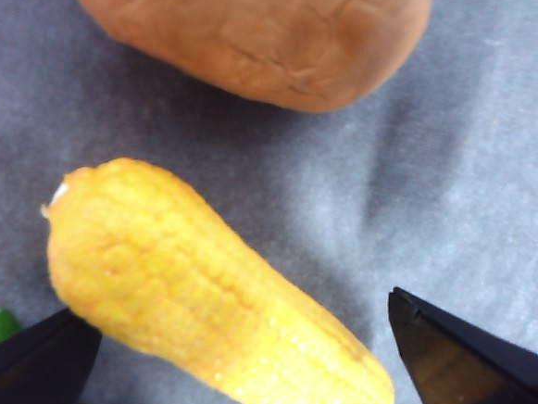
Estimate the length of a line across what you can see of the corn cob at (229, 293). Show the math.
True span: about 3.8 cm
Endpoints: (178, 365), (257, 254)
Span in the image = sqrt((257 - 178)^2 + (365 - 254)^2) = 136 px
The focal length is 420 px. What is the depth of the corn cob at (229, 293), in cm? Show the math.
Depth = focal length * true span / span in the image = 420 * 3.8 / 136 = 11.7 cm
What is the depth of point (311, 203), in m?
0.158
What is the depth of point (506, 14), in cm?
16.7
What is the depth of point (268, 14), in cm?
8.7
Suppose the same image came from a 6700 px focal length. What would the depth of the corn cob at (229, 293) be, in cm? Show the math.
Depth = focal length * true span / span in the image = 6700 * 3.8 / 136 = 187.2 cm
